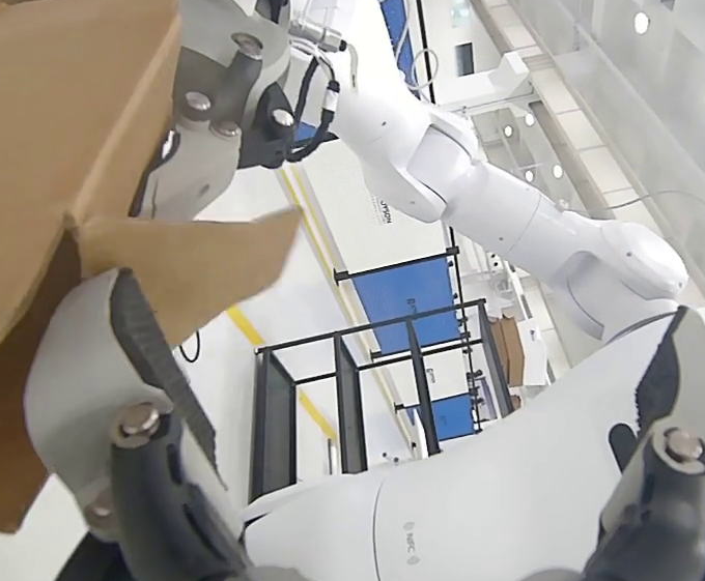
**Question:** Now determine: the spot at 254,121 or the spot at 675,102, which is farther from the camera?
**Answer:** spot at 675,102

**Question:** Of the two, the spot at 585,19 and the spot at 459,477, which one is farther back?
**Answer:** spot at 585,19

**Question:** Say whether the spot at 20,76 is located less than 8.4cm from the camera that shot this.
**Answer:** no

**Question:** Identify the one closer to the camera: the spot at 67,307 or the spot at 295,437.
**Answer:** spot at 67,307

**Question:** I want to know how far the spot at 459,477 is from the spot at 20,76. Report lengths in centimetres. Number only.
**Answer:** 48.9

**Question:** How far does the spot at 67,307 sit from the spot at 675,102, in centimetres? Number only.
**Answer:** 560.8

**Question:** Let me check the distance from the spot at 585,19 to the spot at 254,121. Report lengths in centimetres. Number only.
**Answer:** 635.5

